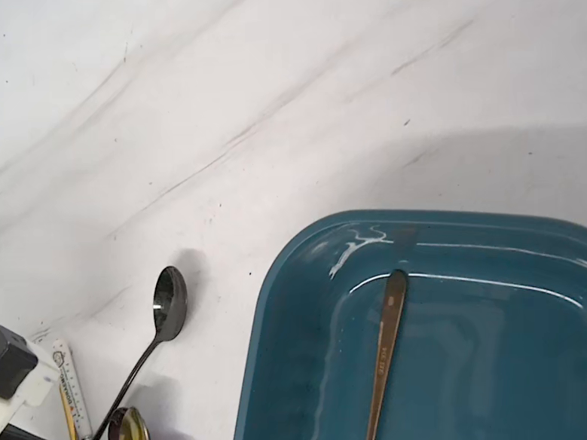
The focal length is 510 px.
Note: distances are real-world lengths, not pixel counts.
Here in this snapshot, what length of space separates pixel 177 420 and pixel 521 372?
0.224 m

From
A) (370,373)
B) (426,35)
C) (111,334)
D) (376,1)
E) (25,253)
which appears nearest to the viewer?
(370,373)

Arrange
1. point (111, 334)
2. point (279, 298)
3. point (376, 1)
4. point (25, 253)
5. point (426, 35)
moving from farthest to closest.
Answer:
point (25, 253)
point (111, 334)
point (376, 1)
point (426, 35)
point (279, 298)

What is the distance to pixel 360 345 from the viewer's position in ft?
0.931

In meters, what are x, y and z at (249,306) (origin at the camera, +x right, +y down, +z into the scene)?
(-0.030, 0.055, 0.331)

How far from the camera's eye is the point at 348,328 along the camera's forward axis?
0.289m

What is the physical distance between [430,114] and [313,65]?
89 mm

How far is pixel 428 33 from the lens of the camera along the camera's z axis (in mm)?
314

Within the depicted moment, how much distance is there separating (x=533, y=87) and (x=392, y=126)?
72 millimetres

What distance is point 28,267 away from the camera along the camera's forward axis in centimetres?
47.1

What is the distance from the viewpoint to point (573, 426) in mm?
228

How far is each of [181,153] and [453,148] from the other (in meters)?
0.202

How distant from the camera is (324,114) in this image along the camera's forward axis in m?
0.338

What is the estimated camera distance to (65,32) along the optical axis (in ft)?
1.699

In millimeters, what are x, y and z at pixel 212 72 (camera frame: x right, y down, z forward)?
(-64, -100, 398)

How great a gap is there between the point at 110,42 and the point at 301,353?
34.0 cm

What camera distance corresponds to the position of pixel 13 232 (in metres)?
0.496

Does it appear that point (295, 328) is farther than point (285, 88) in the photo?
No

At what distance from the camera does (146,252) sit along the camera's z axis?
1.285 feet

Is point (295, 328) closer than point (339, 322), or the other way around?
point (295, 328)

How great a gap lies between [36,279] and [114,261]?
11.1 centimetres

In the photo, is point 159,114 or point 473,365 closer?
point 473,365

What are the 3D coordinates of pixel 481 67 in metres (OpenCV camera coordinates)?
(0.098, -0.072, 0.293)
